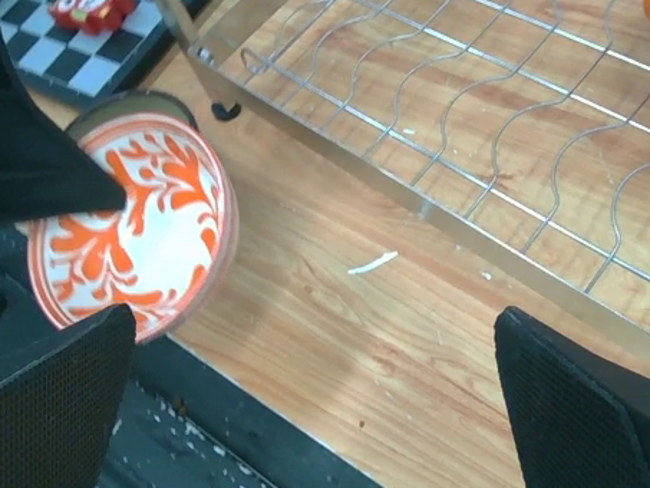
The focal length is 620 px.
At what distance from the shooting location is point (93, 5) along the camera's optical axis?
53.5 cm

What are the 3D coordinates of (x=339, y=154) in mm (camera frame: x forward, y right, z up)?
(419, 10, 61)

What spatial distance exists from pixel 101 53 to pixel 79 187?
263 mm

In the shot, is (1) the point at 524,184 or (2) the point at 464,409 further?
(1) the point at 524,184

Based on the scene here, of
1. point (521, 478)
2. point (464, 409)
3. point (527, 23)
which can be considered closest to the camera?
point (521, 478)

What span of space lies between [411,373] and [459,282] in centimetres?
6.5

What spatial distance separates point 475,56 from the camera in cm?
45.9

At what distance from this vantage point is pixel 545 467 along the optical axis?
0.370 feet

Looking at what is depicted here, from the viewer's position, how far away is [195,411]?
0.39m

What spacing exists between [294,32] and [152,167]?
0.24 metres

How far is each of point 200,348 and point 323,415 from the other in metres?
0.09

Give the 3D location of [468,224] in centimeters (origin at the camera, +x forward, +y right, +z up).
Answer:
(36.6, 8.6, 1.2)

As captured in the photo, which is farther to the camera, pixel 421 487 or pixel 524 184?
pixel 524 184

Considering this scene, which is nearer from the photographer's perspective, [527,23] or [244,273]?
[244,273]

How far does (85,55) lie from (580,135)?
1.343ft

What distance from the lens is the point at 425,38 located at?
48.0 centimetres

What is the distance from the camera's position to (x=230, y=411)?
0.38 metres

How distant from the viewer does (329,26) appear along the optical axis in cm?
51.2

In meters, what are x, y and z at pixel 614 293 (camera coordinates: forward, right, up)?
(0.351, 0.167, -0.028)

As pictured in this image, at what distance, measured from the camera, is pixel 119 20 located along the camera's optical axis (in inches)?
21.36

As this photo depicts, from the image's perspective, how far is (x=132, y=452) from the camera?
374 mm

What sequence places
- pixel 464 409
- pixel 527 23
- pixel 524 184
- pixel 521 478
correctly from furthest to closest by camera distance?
pixel 527 23
pixel 524 184
pixel 464 409
pixel 521 478

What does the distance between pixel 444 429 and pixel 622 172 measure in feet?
0.65
